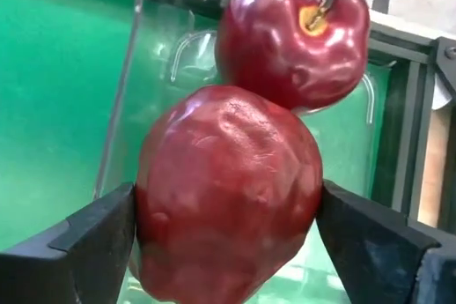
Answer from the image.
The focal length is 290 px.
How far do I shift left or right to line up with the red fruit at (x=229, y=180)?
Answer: 0.3 cm to the left
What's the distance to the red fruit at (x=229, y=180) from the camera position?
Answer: About 8.4 cm
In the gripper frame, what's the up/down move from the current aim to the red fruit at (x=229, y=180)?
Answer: 1.7 cm up
